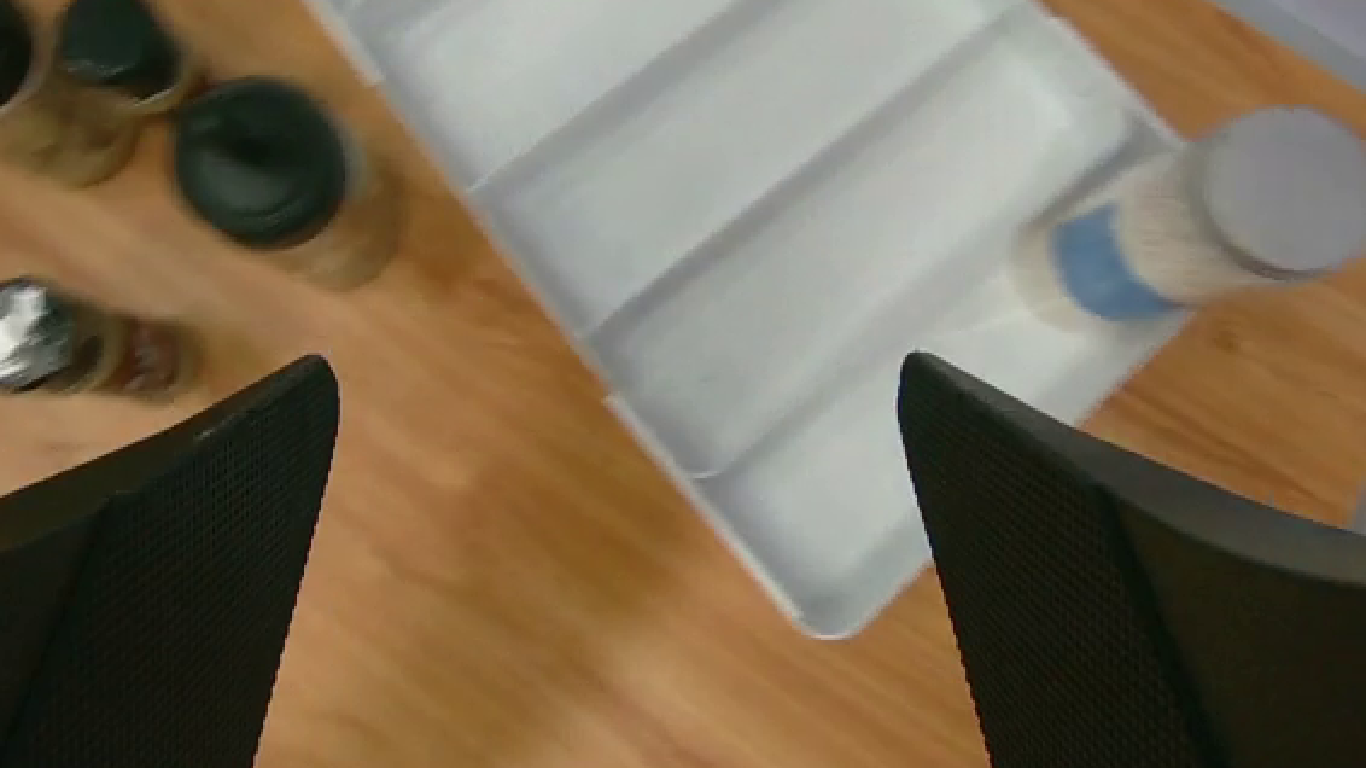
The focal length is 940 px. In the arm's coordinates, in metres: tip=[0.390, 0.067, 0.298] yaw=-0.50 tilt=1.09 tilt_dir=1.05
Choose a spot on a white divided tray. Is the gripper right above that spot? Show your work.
White divided tray: at (759, 114)
Spot straight below the gripper: (605, 437)
Offset right in the picture ≈ 0.074 m
Offset up in the picture ≈ 0.153 m
Picture right, in the arm's axes = (cos(yaw), sin(yaw)) = (cos(-0.50), sin(-0.50)) = (0.878, -0.479)
Picture up, in the arm's axes = (-sin(yaw), cos(yaw)) = (0.479, 0.878)
Move = offset right · picture right + offset up · picture up = 0.074 · (0.878, -0.479) + 0.153 · (0.479, 0.878) = (0.138, 0.099) m
Goal = tip + move = (0.390, 0.067) + (0.138, 0.099) = (0.528, 0.166) m
Length of the move = √(0.138² + 0.099²) = 0.170 m
Lined up (within 0.02 m)? 0.170 ≥ 0.02, so no
